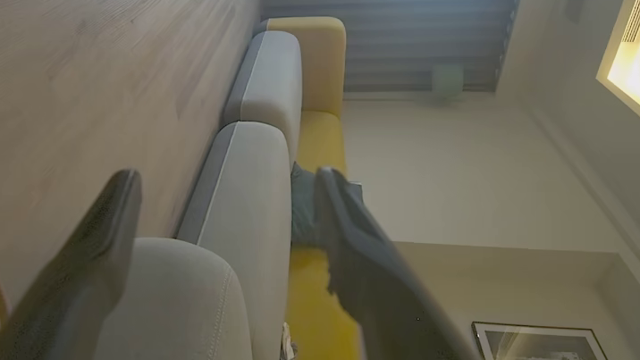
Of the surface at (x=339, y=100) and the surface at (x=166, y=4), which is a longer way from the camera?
the surface at (x=339, y=100)
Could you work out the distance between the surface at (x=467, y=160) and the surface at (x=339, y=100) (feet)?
3.2 ft
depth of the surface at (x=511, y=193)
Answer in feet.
9.7 ft
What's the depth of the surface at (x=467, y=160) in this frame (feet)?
10.6 ft
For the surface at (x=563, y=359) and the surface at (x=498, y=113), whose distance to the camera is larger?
the surface at (x=498, y=113)
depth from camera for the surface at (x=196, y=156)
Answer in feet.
5.4 ft
